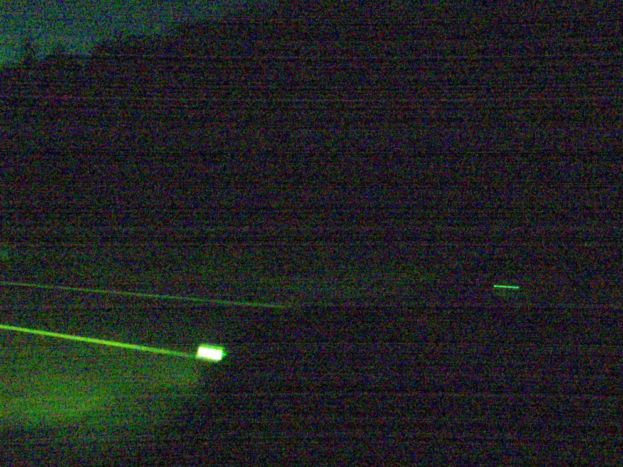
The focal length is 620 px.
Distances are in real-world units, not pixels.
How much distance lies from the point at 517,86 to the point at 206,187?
52.1 ft

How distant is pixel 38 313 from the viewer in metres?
11.2

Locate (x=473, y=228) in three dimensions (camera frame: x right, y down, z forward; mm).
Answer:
(4596, -143, 17225)

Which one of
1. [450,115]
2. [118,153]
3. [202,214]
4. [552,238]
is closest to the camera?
[552,238]

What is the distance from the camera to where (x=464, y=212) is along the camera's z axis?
17.6 meters

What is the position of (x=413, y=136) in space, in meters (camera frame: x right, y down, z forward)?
(3.16, -2.91, 18.83)

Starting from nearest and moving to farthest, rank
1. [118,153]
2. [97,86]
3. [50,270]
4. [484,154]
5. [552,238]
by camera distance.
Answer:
[552,238], [484,154], [50,270], [118,153], [97,86]

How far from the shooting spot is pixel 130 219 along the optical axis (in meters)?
24.8

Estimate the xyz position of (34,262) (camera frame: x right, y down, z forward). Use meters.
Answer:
(-9.78, 0.99, 22.44)

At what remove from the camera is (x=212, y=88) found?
37.8 m

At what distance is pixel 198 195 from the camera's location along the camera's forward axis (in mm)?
24567

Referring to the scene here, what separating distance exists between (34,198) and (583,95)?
90.8 feet

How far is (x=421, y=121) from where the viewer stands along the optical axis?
18331mm

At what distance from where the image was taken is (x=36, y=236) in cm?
2664

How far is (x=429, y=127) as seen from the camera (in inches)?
713

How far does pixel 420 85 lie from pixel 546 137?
5.79 m

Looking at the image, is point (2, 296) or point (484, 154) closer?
point (2, 296)

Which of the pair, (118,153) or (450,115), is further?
(118,153)

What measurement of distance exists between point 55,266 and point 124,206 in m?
6.04

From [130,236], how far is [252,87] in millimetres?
14802

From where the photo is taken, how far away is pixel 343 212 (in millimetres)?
19662

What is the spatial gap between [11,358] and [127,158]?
24.8 m

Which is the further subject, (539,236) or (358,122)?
(358,122)
